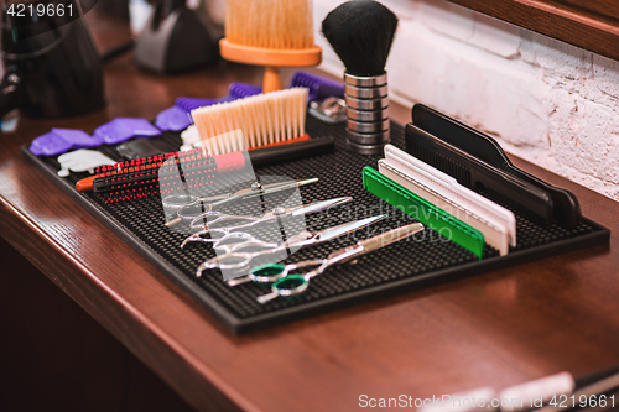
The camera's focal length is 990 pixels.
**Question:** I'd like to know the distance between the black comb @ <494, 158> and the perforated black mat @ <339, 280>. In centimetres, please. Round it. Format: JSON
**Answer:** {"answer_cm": 20}

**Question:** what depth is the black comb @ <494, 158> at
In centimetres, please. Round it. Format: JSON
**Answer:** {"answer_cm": 88}

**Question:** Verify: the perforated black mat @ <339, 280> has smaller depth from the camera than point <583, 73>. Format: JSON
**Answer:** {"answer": true}

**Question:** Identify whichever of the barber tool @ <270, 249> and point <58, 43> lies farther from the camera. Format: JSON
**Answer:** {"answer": "point <58, 43>"}

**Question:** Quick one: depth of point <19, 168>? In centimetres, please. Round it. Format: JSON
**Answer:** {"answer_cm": 102}

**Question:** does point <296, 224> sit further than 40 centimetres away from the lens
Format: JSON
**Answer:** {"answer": true}

